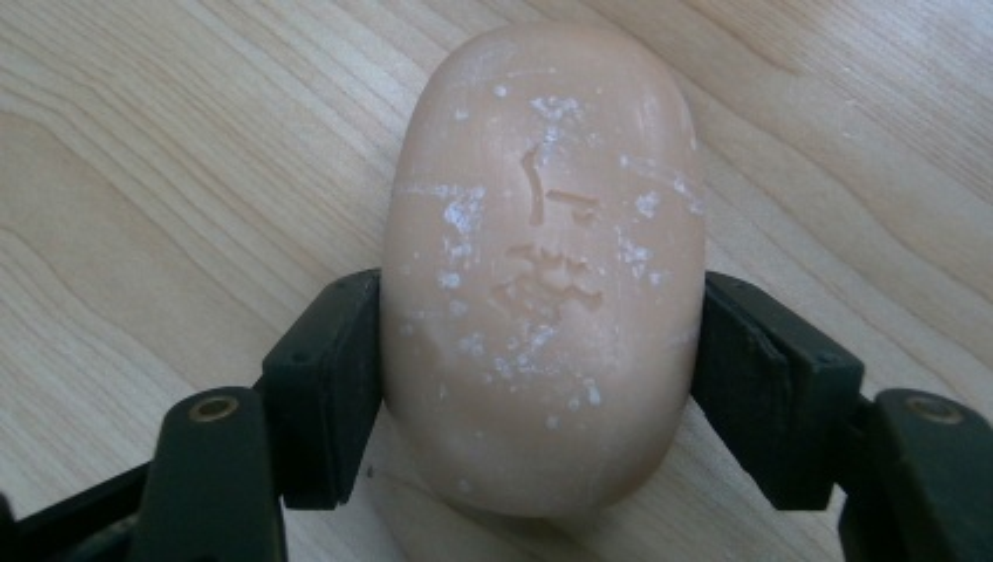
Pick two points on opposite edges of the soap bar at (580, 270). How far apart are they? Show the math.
Physical size ≈ 5.0 cm
Opposite edges: (382, 270), (703, 270)
Size in pixels = 703 − 382 = 321 px
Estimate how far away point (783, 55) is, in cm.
11.6
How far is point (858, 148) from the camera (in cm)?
11.2
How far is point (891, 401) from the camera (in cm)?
6.3
